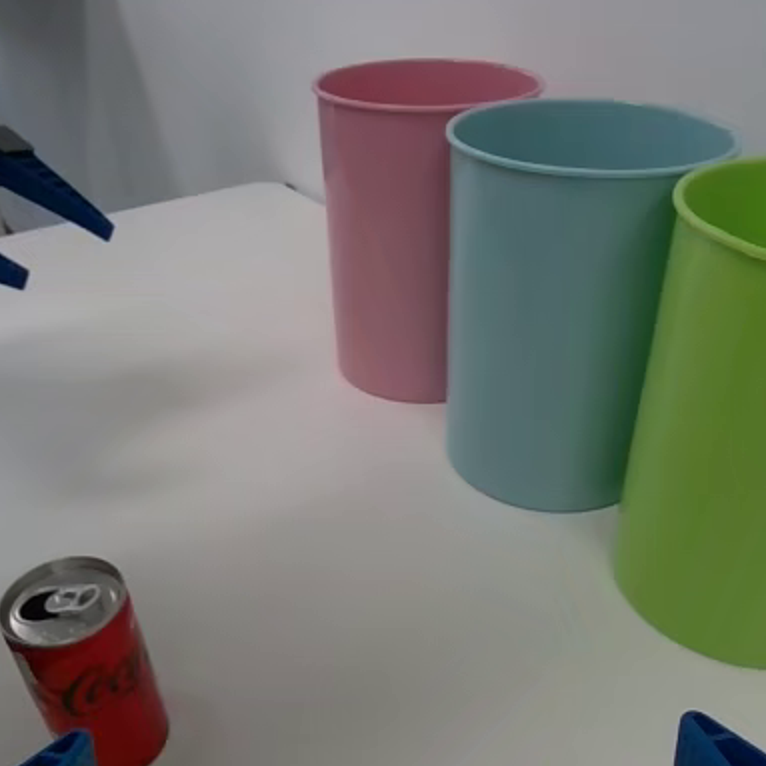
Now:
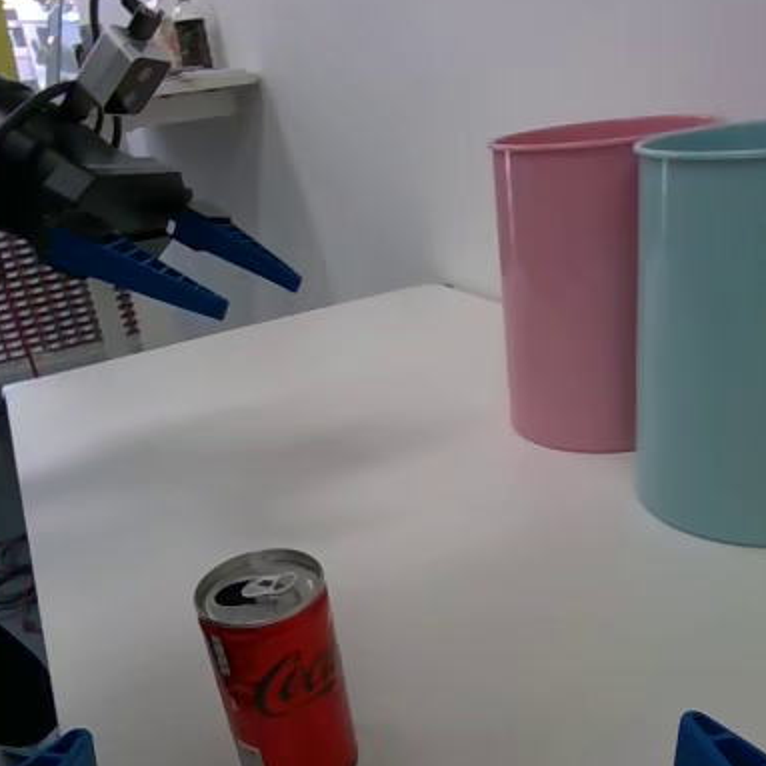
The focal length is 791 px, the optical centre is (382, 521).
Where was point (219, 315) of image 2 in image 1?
[16, 284]
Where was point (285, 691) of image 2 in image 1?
[91, 694]
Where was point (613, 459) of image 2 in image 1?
[427, 409]
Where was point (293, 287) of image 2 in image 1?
[105, 232]
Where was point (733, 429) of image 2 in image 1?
[525, 411]
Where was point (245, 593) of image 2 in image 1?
[48, 607]
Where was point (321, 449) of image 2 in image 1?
[145, 385]
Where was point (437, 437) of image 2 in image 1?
[263, 376]
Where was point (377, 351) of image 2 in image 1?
[209, 265]
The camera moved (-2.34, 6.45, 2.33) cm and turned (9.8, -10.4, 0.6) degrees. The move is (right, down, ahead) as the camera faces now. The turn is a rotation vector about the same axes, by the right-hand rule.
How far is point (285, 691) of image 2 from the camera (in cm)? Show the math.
Same point in image 1: (91, 694)
Lens distortion: small
With the camera's turn undone = (91, 694) rotated by (-9.8, 10.4, -0.6) degrees = (237, 833)
Shift in y = 833 - 691 = 142 px
Pixels from centre = 833 - 521 = 312 px
Depth = (focal length · move down - pixels from centre · move ahead) / shift = (791 · 6.45 - 312 · 2.33) / 142 = (5101.95 - 726.96) / 142 = 4374.99 / 142 = 30.8 cm
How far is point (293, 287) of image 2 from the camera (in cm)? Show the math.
Same point in image 1: (105, 232)
Lens distortion: small
With the camera's turn undone = (105, 232) rotated by (-9.8, 10.4, -0.6) degrees = (265, 389)
Shift in y = 389 - 287 = 102 px
Pixels from centre = 389 - 521 = -132 px
Depth = (focal length · move down - pixels from centre · move ahead) / shift = (791 · 6.45 - (-132) · 2.33) / 102 = (5101.95 - (-307.56)) / 102 = 5409.51 / 102 = 53.0 cm
